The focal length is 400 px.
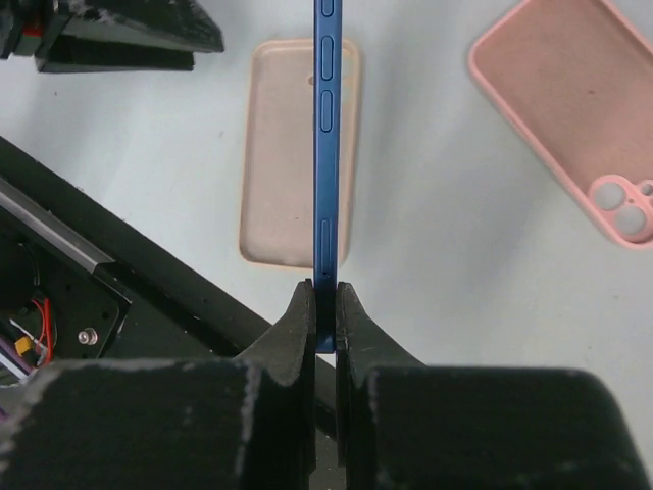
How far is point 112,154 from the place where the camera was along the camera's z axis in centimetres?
30.6

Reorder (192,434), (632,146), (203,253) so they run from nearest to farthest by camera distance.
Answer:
(192,434) → (632,146) → (203,253)

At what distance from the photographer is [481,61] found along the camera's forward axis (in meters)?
0.23

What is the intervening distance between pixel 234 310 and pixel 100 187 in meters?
0.15

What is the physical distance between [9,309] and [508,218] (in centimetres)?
35.7

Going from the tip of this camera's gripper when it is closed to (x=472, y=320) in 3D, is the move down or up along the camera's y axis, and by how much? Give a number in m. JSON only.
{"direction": "down", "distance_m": 0.028}

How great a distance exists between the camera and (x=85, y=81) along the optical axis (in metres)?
0.31

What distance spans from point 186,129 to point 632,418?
0.34 metres

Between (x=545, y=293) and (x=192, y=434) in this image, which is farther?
(x=545, y=293)

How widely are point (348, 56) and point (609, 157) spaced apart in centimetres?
16.7

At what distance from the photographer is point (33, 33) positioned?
16.8cm

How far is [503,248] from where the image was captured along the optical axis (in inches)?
9.48

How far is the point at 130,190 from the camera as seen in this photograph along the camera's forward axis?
304 millimetres

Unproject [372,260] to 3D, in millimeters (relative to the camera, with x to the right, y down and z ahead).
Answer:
(27, 9, 261)

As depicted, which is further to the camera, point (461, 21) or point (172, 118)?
point (172, 118)

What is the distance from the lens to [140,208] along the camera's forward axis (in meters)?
0.30

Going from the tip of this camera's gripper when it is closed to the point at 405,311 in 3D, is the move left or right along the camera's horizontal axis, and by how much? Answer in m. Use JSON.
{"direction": "right", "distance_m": 0.049}

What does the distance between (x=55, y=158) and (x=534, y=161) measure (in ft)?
1.16

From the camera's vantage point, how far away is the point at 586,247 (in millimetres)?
230

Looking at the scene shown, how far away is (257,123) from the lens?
276mm

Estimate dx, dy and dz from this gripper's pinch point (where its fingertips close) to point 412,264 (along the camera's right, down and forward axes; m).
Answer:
(0.053, -0.006, 0.105)

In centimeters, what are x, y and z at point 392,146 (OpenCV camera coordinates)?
(3.9, -6.4, 25.4)

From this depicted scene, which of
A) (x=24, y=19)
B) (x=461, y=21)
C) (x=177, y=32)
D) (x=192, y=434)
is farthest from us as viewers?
(x=461, y=21)

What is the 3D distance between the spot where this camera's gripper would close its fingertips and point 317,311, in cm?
3.2

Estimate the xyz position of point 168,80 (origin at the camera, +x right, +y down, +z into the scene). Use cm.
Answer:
(-11.9, -12.3, 29.1)

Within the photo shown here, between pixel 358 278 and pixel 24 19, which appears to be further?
pixel 358 278
